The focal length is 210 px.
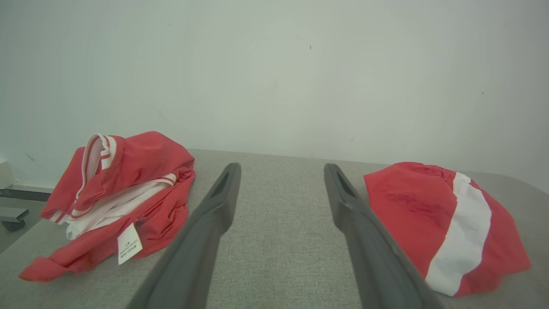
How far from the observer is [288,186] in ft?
1.172

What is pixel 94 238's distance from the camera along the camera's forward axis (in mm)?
197

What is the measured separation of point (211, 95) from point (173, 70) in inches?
4.51

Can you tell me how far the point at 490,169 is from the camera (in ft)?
2.436

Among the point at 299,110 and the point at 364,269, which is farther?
the point at 299,110

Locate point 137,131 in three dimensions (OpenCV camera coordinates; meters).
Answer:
(-0.415, -0.097, 0.621)

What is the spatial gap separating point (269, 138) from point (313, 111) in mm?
154

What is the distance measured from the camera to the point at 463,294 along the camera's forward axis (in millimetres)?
213

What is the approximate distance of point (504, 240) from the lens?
22.6cm

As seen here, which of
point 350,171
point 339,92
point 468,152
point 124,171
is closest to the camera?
point 124,171

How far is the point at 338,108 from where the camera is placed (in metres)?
0.620

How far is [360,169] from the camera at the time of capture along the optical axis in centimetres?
46.6

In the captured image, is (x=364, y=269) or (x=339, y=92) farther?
(x=339, y=92)

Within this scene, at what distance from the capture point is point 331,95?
602mm

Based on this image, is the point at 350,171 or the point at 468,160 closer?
the point at 350,171

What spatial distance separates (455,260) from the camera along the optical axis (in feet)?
0.714

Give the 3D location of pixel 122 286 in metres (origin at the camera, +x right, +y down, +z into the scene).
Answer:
(-0.149, 0.120, 0.196)

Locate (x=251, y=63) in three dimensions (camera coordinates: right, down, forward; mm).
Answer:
(-62, -269, 557)

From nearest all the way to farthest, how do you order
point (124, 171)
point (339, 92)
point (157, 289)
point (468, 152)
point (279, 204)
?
point (157, 289) → point (124, 171) → point (279, 204) → point (339, 92) → point (468, 152)

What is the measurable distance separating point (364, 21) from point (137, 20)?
57.6 centimetres

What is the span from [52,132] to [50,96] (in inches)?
4.53

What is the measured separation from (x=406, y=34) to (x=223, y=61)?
19.54 inches

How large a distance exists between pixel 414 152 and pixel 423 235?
1.822 feet
